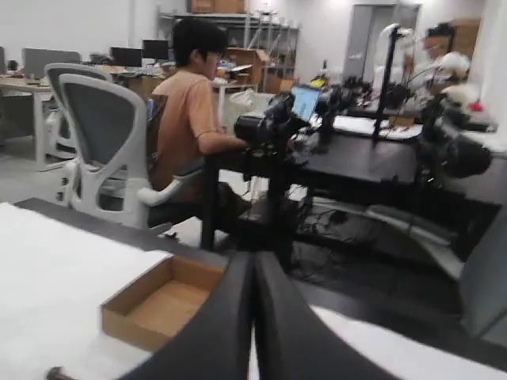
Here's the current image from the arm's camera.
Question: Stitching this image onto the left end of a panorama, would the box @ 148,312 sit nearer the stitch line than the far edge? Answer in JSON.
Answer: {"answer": "no"}

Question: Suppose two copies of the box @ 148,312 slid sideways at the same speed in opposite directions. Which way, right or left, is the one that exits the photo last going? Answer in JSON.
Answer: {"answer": "right"}

